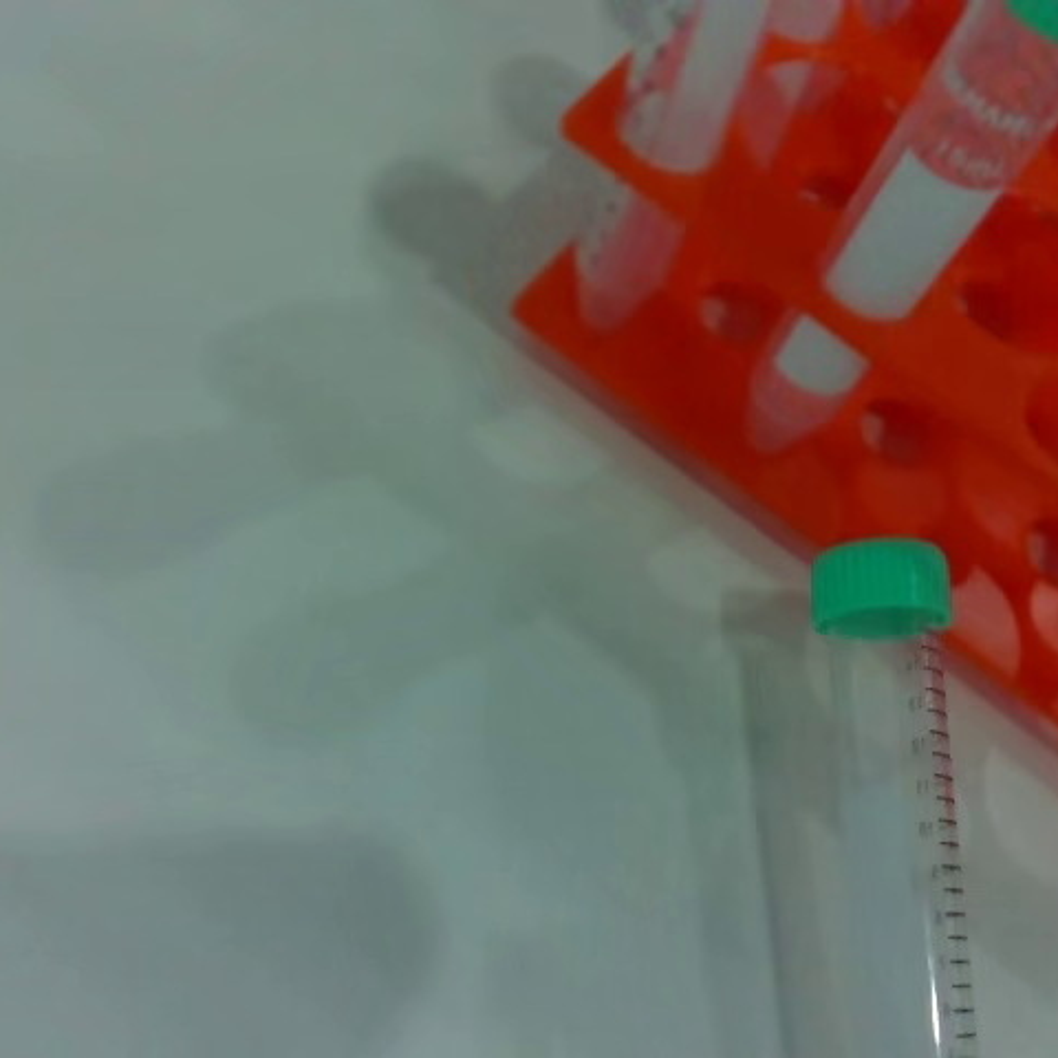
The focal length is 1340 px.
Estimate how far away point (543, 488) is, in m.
0.227
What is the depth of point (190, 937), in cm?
18.5
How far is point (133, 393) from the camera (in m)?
0.216
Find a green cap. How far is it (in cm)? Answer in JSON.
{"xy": [882, 587], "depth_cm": 19.6}
